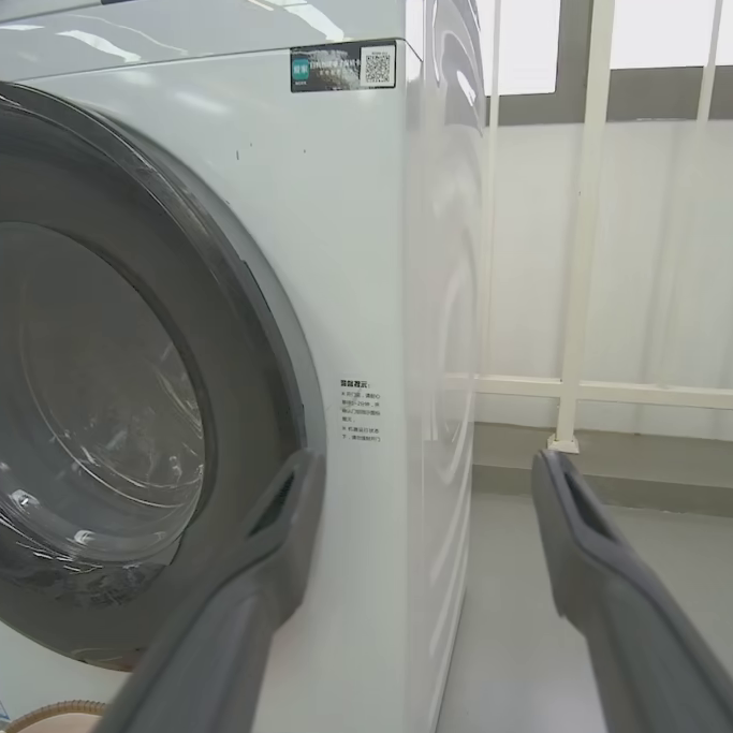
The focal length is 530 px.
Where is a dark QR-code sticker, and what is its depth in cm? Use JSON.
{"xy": [332, 67], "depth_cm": 30.5}
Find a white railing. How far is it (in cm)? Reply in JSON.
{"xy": [570, 389], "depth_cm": 112.1}
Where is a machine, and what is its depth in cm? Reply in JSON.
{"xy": [127, 193], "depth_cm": 31.7}
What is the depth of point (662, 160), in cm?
102.7
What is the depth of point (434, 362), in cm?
43.5
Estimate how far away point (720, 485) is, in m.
1.06
